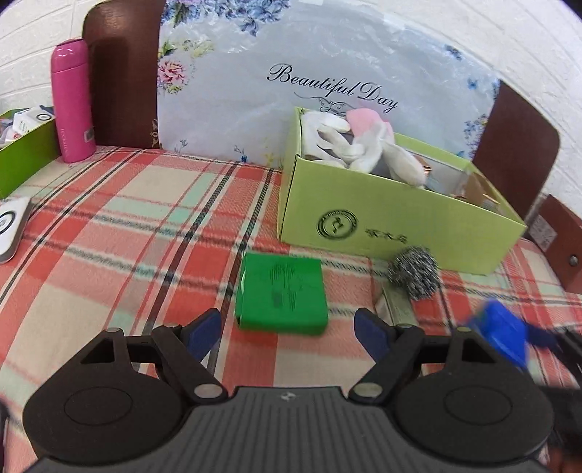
- point (432, 136) distance from viewpoint (cm): 33
- camera-nearest of point (446, 174) and point (373, 124): point (373, 124)
- point (479, 64) distance to camera (cm): 25
